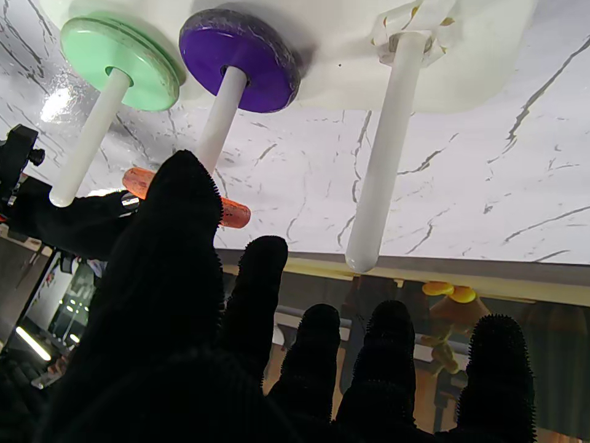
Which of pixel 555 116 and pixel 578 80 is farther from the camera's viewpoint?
pixel 555 116

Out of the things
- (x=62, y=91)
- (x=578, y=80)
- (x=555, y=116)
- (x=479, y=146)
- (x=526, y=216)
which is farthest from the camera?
(x=62, y=91)

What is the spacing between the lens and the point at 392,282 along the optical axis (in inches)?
27.56

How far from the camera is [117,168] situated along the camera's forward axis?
477 mm

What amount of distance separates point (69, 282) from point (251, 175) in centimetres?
562.9

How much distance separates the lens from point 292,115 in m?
0.249

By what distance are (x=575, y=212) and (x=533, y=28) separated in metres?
0.168

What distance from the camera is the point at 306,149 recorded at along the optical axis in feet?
0.935

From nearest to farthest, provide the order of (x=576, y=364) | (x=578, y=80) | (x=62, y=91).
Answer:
(x=578, y=80), (x=62, y=91), (x=576, y=364)

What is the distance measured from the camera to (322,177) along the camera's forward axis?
0.322m

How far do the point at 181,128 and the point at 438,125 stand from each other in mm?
225

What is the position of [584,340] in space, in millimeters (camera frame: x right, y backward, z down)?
(428, -486, 176)

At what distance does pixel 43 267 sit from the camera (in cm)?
158.2

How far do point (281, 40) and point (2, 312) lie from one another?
211.6 centimetres

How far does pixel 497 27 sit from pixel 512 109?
0.085 m

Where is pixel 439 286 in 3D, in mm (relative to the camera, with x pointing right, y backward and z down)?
(275, -633, 123)

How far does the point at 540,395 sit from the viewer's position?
500 millimetres

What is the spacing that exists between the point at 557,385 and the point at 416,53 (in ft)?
1.955

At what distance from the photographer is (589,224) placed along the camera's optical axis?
25.6 centimetres

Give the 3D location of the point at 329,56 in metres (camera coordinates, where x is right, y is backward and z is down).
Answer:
(0.015, -0.146, -0.070)

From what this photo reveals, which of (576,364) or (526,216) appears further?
(576,364)

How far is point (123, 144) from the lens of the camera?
1.303ft
